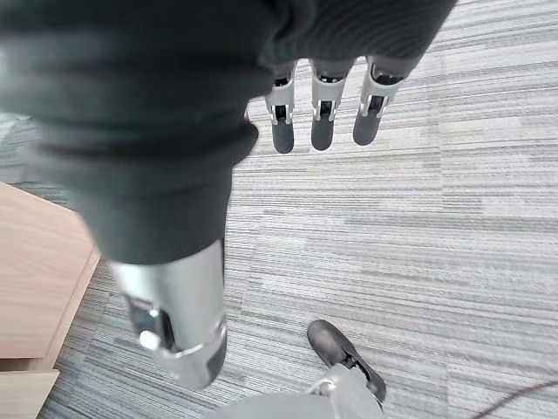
The spot at pixel [453, 301] appears at a camera distance of 50.2 centimetres.
The spot at pixel [74, 332] appears at a camera distance of 81.5 centimetres.
The spot at pixel [432, 176] appears at a camera distance of 59.5 centimetres.
The spot at pixel [187, 338] appears at a camera distance of 8.0 centimetres.
